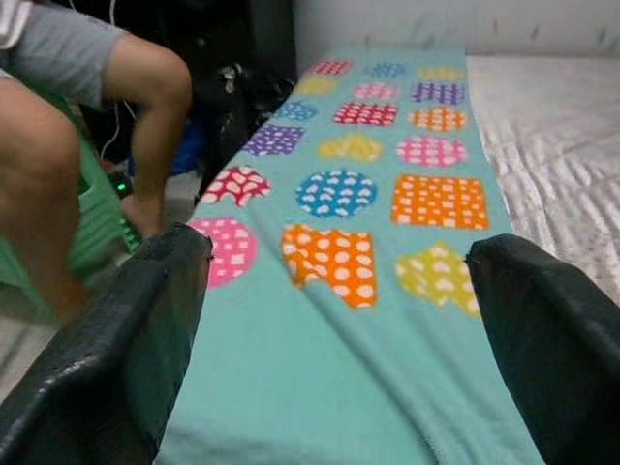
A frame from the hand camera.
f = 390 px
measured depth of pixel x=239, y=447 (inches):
13
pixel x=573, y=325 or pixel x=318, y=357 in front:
pixel x=573, y=325
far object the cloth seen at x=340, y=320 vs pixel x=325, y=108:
pixel x=325, y=108
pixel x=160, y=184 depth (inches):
40
